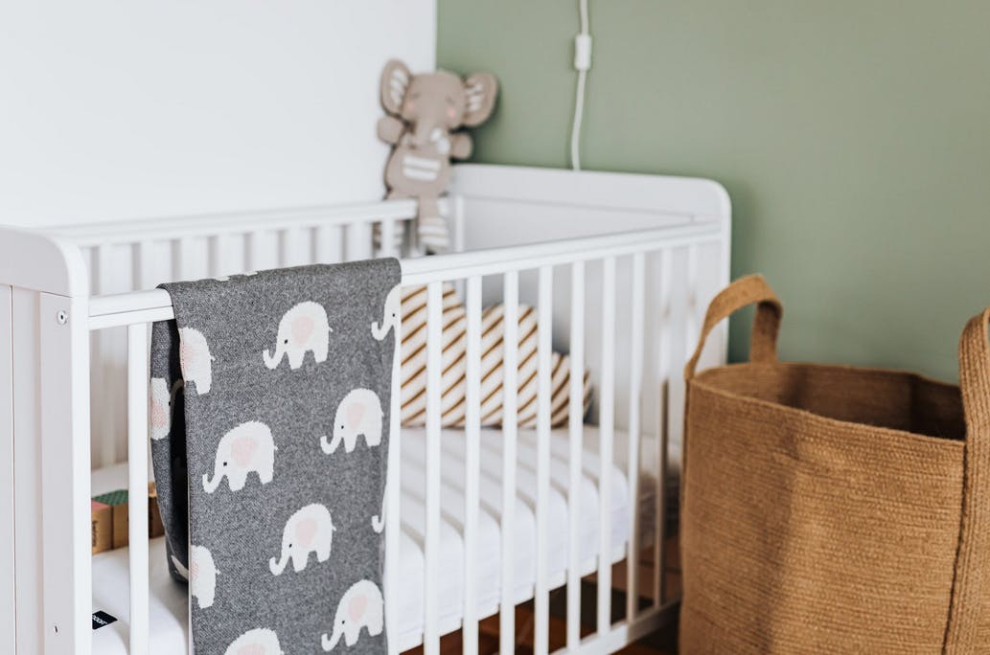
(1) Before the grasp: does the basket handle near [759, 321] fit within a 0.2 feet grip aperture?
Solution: No.
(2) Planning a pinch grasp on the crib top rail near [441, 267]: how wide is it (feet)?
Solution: 0.1 feet.
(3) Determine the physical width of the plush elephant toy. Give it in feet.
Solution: 0.5 feet.
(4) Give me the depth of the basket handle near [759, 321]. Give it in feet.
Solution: 9.4 feet.
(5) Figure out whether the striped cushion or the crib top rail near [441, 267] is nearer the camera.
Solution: The crib top rail.
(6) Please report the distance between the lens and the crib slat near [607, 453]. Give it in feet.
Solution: 9.1 feet.
